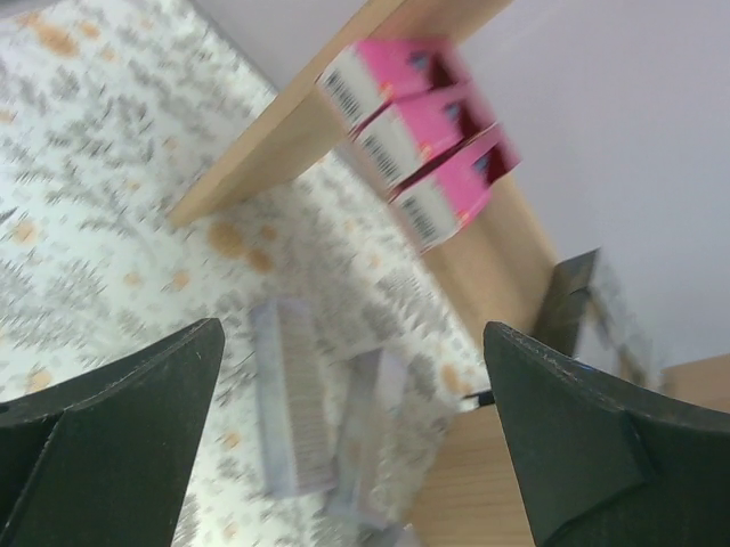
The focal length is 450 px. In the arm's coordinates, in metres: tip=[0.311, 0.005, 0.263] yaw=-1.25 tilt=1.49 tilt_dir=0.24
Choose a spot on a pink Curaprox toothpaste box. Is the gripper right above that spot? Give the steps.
Pink Curaprox toothpaste box: pixel (373, 73)
Going straight down, the gripper lands at: (97, 447)
Gap right in the image ≈ 0.007 m
Gap up in the image ≈ 0.151 m
Image right, in the arm's axes = (cos(yaw), sin(yaw)) = (cos(-1.25), sin(-1.25)) = (0.315, -0.949)
Image up, in the arm's axes = (-sin(yaw), cos(yaw)) = (0.949, 0.315)
Move = gap right * image right + gap up * image up = 0.007 * (0.315, -0.949) + 0.151 * (0.949, 0.315) = (0.146, 0.041) m
Goal = tip + move = (0.311, 0.005) + (0.146, 0.041) = (0.457, 0.046) m
Distance to move = sqrt(0.146^2 + 0.041^2) = 0.152 m
Lined up (within 0.02 m)? 0.152 >= 0.02, so no
